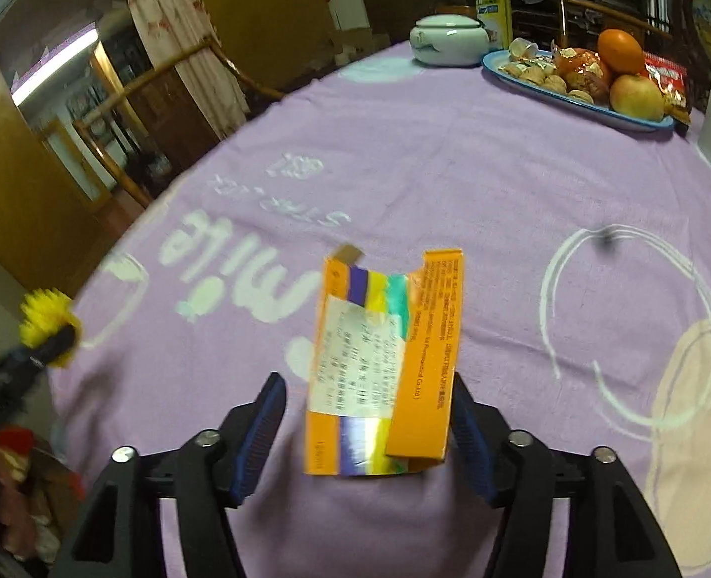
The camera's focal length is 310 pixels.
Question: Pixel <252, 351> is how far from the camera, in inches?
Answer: 6.6 inches

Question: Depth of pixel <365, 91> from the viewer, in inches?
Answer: 14.3 inches

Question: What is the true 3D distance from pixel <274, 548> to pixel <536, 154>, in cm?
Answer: 32.6 centimeters

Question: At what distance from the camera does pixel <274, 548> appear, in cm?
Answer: 10.1 centimeters

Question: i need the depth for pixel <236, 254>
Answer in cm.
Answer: 22.0 centimeters

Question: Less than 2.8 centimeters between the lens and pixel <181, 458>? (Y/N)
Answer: N

